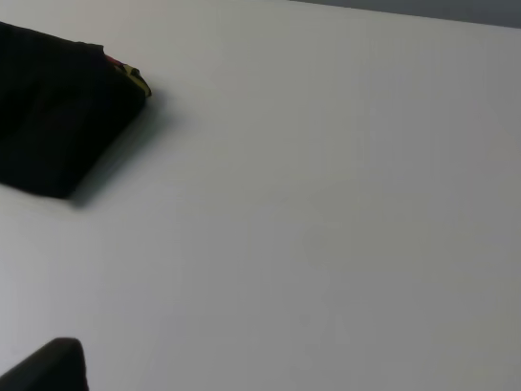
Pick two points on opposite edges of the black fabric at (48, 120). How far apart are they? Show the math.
True size ≈ 14.6 cm
Opposite edges: (30, 191), (69, 41)
Size in pixels = √((69 − 30)² + (191 − 41)²) = 155 px
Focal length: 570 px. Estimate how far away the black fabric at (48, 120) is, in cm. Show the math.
Distance from the camera = focal length × true size ÷ size in pixels = 570 × 14.6 ÷ 155 = 53.7 cm
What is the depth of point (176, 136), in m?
0.545
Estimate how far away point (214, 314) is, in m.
0.426
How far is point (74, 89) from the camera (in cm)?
52.0
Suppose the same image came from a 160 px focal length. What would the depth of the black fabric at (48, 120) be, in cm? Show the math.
Distance from the camera = focal length × true size ÷ size in pixels = 160 × 14.6 ÷ 155 = 15.1 cm
